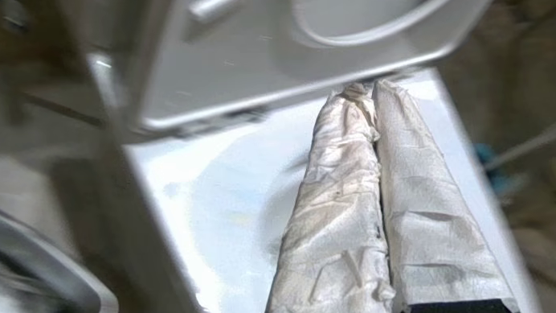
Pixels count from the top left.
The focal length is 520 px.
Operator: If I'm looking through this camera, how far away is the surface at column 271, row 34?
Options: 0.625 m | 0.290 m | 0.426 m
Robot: 0.426 m
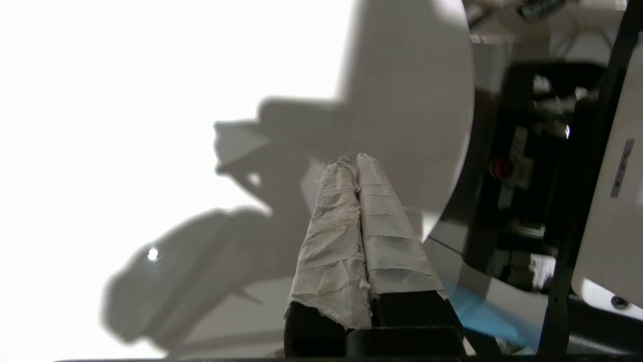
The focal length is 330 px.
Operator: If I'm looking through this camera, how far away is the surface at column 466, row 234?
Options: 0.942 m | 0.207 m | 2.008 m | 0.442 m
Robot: 0.442 m
